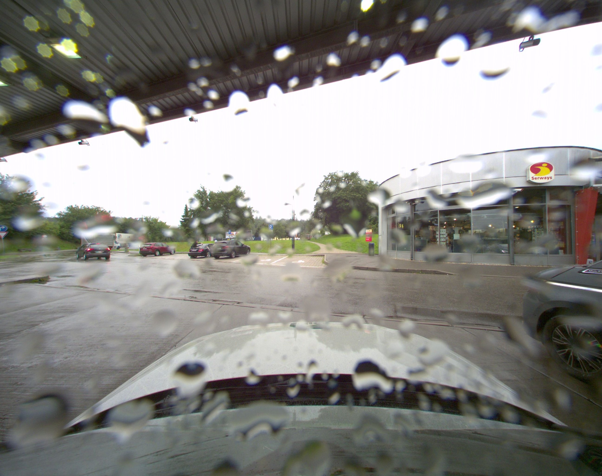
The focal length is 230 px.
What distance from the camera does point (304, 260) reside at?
16.3 m

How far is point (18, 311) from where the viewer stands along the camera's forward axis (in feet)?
16.1

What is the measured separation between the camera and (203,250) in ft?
71.1

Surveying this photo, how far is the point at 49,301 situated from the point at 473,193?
17.1 metres

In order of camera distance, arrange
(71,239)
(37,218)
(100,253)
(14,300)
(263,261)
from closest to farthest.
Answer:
1. (14,300)
2. (263,261)
3. (100,253)
4. (37,218)
5. (71,239)

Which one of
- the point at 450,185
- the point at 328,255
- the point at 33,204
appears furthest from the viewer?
the point at 33,204

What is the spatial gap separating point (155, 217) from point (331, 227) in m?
62.9

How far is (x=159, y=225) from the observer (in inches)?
2822

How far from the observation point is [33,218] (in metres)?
42.1

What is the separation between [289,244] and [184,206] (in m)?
31.0

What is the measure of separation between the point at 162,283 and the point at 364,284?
23.5 feet

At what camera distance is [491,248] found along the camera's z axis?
11.6 meters

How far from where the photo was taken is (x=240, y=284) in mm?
7798

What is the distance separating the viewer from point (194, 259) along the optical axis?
20665 millimetres

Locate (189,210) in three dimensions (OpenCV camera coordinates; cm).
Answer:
(-2707, -611, 5285)

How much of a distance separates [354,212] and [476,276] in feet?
117

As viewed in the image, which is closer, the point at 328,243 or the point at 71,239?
the point at 328,243

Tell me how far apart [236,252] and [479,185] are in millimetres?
18520

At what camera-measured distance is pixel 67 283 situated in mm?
8299

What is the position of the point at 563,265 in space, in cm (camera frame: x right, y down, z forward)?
(293, 32, 256)

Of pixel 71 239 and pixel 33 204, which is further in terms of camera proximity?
pixel 71 239

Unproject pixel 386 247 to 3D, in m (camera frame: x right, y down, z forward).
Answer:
(6.01, 0.80, 16.77)

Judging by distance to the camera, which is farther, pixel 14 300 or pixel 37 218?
pixel 37 218
